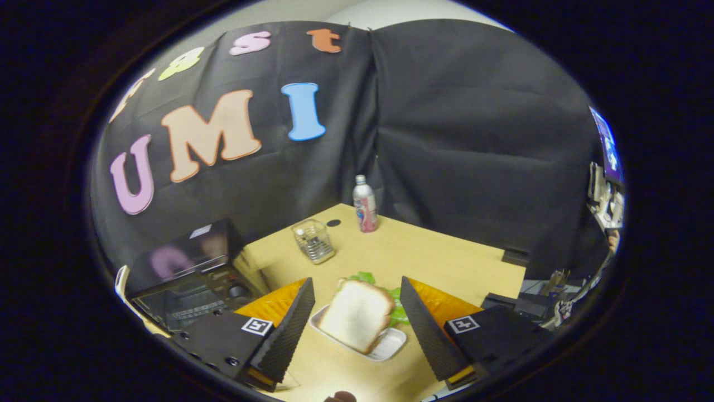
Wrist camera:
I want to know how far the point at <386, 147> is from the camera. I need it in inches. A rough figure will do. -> about 37 inches
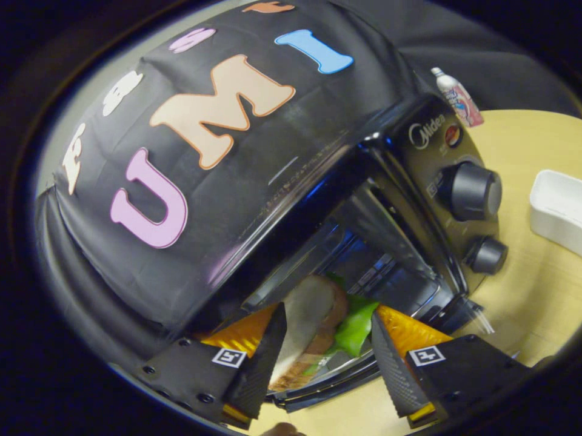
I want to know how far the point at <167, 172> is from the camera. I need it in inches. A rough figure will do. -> about 19 inches
